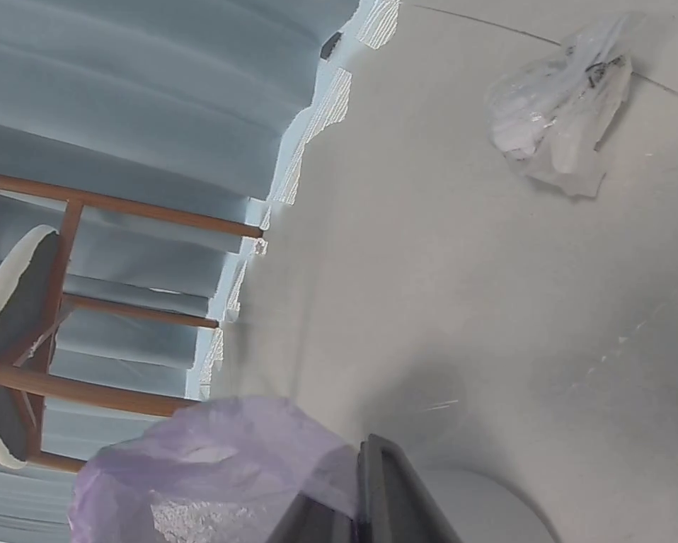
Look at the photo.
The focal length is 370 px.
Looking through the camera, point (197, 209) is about 78.2 centimetres away.
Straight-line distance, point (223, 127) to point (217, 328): 54.0 centimetres.
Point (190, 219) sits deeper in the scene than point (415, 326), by 38.3 centimetres.
